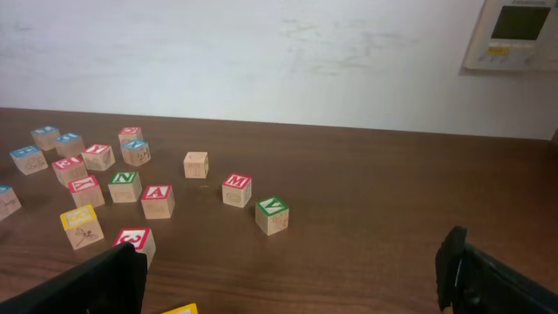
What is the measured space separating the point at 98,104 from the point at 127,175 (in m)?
0.364

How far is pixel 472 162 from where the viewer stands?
0.519 m

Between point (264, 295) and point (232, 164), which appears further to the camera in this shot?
point (232, 164)

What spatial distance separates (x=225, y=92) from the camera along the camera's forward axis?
61.1 cm

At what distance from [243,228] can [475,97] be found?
1.864 ft

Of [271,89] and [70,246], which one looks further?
[271,89]

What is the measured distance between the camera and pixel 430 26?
532 mm

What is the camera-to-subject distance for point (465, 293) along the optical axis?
0.260 feet

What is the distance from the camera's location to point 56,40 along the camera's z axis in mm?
571

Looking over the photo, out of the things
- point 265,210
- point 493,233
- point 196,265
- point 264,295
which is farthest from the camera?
point 493,233

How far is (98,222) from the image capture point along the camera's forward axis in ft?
1.016

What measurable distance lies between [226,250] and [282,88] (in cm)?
38.8

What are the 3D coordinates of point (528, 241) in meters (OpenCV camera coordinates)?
(0.314, 0.105, 0.348)

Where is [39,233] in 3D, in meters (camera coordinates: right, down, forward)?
(-0.274, 0.089, 0.324)

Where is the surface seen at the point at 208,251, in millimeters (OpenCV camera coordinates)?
(-75, 105, 311)

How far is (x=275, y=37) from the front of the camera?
55.2cm

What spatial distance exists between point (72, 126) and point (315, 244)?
55.5 centimetres

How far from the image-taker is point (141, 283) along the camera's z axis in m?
0.091

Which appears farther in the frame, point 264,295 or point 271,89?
point 271,89

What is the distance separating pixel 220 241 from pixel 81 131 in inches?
16.84

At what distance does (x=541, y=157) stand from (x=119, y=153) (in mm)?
796

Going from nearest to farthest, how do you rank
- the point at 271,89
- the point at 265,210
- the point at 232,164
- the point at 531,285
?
the point at 531,285, the point at 265,210, the point at 232,164, the point at 271,89

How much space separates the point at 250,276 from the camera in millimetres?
285
